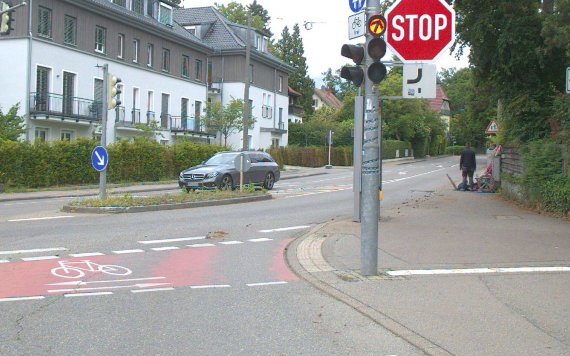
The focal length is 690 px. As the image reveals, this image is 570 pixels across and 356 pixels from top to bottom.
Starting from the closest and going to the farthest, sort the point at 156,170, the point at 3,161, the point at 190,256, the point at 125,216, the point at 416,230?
1. the point at 190,256
2. the point at 416,230
3. the point at 125,216
4. the point at 3,161
5. the point at 156,170

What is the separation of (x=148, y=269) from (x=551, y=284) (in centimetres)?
500

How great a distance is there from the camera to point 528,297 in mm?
7665

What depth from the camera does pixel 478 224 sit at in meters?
14.3

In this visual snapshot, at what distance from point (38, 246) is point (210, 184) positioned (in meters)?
11.1

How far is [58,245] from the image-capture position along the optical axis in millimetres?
10895

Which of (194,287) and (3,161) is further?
(3,161)

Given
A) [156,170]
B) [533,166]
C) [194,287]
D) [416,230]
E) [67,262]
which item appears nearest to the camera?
[194,287]

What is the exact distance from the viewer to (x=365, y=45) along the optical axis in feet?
29.9

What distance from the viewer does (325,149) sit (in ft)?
211

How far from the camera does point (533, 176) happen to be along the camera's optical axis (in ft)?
59.1

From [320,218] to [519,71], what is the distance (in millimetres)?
7736

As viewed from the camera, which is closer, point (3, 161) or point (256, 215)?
point (256, 215)

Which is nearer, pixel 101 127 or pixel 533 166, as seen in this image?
pixel 533 166

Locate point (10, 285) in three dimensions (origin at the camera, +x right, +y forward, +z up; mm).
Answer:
(-3097, 7683, -1160)

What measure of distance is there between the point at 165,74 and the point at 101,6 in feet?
29.6

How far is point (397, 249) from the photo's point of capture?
11383 millimetres

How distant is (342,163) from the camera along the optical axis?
63.6 m

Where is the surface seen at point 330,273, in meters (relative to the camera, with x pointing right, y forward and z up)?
(0.59, 9.18, -1.19)

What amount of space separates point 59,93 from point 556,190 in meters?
27.8

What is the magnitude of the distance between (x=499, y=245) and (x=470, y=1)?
10829mm

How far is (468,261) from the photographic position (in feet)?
32.9

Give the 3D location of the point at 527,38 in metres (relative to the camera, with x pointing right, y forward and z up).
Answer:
(6.41, 18.41, 3.52)
